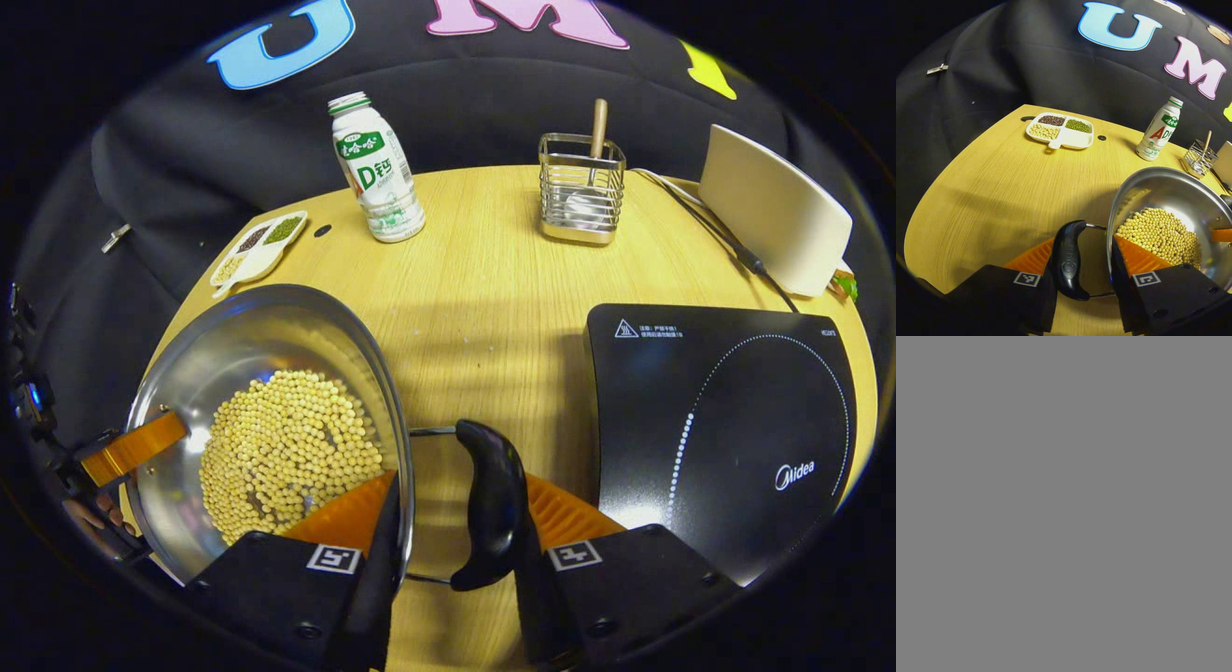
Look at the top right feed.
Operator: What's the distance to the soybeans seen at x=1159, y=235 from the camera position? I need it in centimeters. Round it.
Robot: Approximately 17 centimeters
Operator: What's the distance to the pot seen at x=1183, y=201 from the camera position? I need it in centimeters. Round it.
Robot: Approximately 20 centimeters
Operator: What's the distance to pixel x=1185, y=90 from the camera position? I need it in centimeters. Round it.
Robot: Approximately 41 centimeters
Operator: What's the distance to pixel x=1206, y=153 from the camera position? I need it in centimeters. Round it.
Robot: Approximately 29 centimeters
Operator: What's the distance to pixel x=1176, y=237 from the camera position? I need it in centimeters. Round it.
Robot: Approximately 16 centimeters
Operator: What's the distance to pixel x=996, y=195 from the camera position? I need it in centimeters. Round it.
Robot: Approximately 19 centimeters
